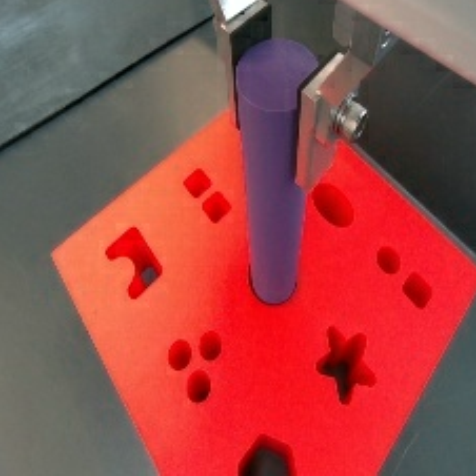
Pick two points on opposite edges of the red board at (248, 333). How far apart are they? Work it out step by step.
Physical size ≈ 22.7 cm
Edges: (138, 424), (406, 204)
Apparent size = √((406 - 138)² + (424 - 204)²) = 347 px
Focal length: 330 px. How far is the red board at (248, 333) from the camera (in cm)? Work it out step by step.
Distance = focal length × physical size / apparent size = 330 × 22.7 / 347 = 21.6 cm
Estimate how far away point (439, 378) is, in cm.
25.5
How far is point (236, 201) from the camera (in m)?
0.264
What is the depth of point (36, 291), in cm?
27.8
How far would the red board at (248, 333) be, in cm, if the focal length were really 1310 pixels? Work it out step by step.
Distance = focal length × physical size / apparent size = 1310 × 22.7 / 347 = 85.7 cm
